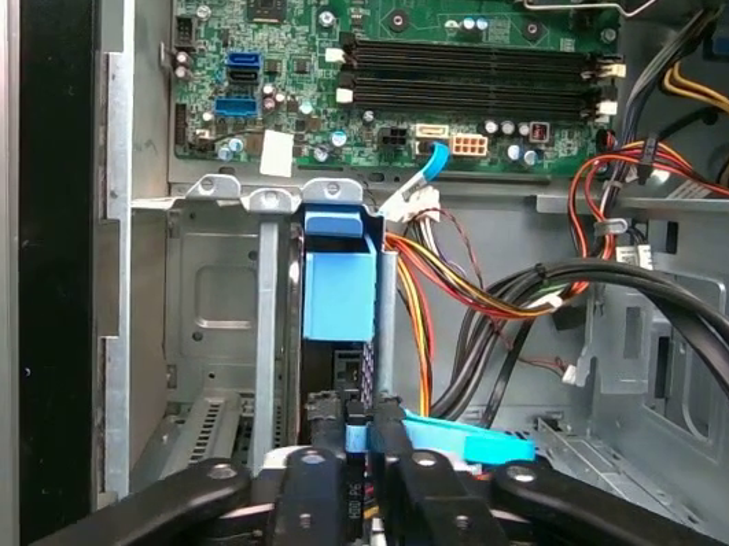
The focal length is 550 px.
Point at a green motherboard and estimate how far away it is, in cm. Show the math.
Position in the image: (353, 21)
Endpoints: (175, 32), (615, 32)
Size in pixels = 615 − 175 = 440 px
Physical size ≈ 24.1 cm
Distance = focal length × physical size / size in pixels = 550 × 24.1 / 440 = 30.1 cm
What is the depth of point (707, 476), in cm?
23.0
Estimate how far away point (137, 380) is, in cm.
24.6
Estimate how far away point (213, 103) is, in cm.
29.1
